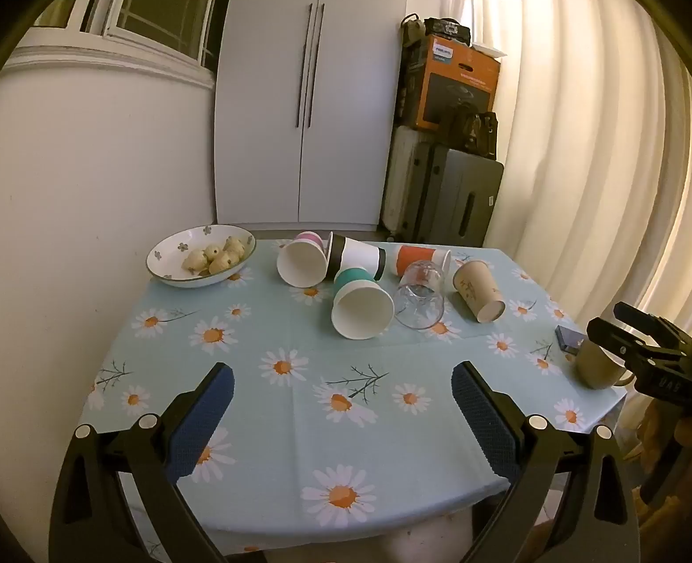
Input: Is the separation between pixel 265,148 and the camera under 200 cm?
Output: yep
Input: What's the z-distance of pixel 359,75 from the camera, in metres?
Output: That's 1.187 m.
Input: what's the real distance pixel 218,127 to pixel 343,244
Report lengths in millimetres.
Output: About 1327 mm, straight-line.
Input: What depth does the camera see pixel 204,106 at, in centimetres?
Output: It's 105.9 cm away.
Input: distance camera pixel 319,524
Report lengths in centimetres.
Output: Pixel 319,524 sits about 15.1 cm away.
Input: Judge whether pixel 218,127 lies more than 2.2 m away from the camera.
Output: nope
